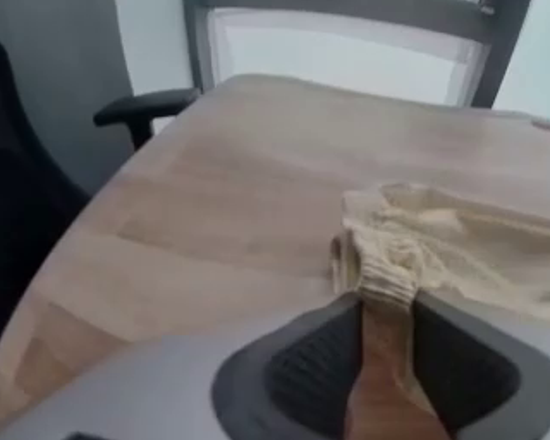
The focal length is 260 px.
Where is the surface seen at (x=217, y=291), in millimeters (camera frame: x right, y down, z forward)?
(-44, 53, 208)

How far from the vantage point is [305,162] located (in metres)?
0.294

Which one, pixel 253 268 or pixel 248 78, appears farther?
pixel 248 78

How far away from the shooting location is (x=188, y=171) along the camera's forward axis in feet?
0.998

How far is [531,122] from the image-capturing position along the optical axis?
31.5 centimetres

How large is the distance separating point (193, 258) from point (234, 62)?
2.619ft

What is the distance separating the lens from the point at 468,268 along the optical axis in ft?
0.439

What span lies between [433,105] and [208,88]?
0.742 metres

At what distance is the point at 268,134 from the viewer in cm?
33.7

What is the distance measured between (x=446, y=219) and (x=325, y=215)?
11.4 centimetres

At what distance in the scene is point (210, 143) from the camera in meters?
0.337

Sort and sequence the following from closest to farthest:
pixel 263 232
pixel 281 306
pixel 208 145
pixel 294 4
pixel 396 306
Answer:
pixel 396 306 → pixel 281 306 → pixel 263 232 → pixel 208 145 → pixel 294 4

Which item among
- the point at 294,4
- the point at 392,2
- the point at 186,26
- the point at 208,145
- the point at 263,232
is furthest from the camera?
the point at 186,26

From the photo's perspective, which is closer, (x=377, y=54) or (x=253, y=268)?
(x=253, y=268)

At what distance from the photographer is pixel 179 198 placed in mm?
276

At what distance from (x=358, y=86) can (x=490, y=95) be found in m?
0.425

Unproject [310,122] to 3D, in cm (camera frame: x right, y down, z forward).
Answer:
(4.4, -13.6, 35.1)

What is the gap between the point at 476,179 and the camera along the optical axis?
23.8cm

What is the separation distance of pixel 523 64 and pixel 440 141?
2.160ft

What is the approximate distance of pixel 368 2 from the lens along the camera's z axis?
0.503 metres

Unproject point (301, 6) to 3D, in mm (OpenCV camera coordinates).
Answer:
(25, -577, 575)

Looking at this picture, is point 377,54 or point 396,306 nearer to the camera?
point 396,306

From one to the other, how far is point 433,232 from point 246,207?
0.564 feet
